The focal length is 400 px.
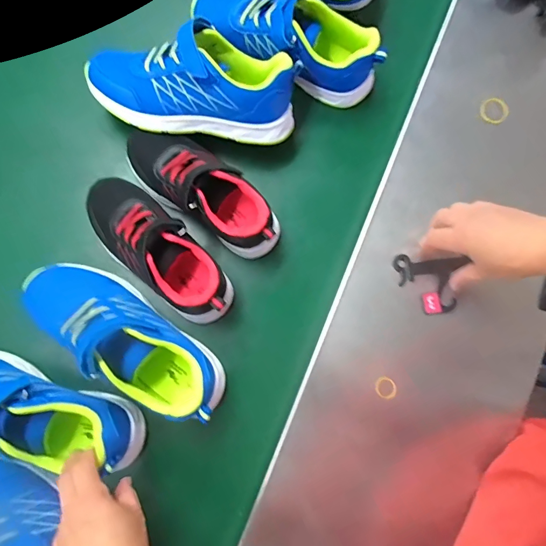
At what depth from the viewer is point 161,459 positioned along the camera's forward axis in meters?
0.448

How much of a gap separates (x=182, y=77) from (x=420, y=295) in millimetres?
362

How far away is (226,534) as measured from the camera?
1.414ft

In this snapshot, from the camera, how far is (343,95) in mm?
509

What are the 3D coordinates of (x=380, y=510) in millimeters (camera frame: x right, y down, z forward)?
(120, 265, 446)

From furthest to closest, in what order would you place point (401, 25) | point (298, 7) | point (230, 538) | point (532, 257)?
point (401, 25), point (298, 7), point (230, 538), point (532, 257)

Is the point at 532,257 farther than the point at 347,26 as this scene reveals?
No

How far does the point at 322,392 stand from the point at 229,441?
0.122 m

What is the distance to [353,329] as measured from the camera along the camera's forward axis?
0.461 meters

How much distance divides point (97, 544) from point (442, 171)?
52.0cm

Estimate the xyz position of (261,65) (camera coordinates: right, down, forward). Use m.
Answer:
(-0.014, -0.242, 0.467)

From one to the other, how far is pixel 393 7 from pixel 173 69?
1.108 feet

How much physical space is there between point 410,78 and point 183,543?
2.018 ft

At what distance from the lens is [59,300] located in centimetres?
42.3

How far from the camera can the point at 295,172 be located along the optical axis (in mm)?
520

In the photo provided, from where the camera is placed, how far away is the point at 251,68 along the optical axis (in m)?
0.471

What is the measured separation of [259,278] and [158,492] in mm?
265

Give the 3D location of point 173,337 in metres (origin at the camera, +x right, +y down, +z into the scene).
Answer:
(-0.103, 0.067, 0.414)

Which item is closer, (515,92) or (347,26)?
(347,26)

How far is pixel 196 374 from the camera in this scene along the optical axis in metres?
0.401

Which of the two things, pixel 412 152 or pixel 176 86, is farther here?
pixel 412 152

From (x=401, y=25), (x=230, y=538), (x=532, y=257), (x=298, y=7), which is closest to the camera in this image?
(x=532, y=257)

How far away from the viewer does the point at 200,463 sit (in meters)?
0.450
